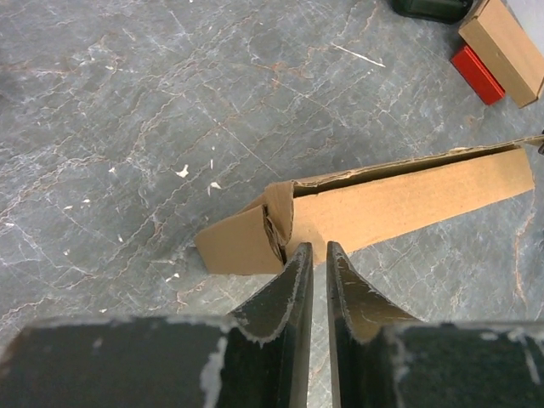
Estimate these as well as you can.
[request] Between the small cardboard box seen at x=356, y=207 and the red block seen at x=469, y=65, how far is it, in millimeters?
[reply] The real-world distance between the red block seen at x=469, y=65 and the small cardboard box seen at x=356, y=207 is approximately 378 millimeters.
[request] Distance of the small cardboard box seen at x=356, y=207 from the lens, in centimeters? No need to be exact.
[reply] From where the picture was taken, the small cardboard box seen at x=356, y=207 is about 17 centimeters away.
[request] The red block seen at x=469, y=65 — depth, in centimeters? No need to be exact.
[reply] The red block seen at x=469, y=65 appears at a camera distance of 46 centimeters.
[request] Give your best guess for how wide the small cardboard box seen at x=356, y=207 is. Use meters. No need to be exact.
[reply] Measured across, the small cardboard box seen at x=356, y=207 comes to 0.04 meters.
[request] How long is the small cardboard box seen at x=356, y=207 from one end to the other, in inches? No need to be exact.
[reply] The maximum extent of the small cardboard box seen at x=356, y=207 is roughly 9 inches.
